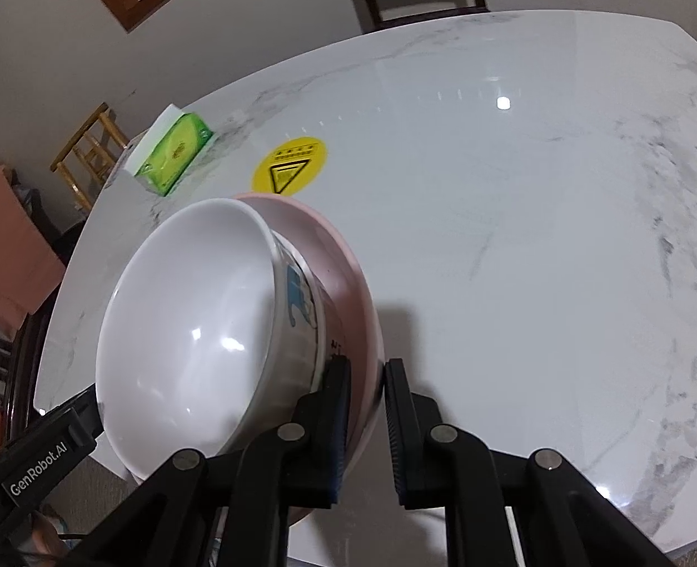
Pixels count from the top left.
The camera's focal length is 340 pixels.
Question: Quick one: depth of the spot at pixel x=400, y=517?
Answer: 186 millimetres

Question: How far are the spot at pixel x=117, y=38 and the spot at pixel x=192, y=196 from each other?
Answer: 1131 millimetres

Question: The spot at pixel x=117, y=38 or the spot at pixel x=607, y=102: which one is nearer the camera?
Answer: the spot at pixel x=607, y=102

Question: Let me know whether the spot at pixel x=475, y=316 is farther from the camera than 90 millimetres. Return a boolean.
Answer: true

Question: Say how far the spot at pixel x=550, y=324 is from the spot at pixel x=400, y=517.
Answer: 165 millimetres

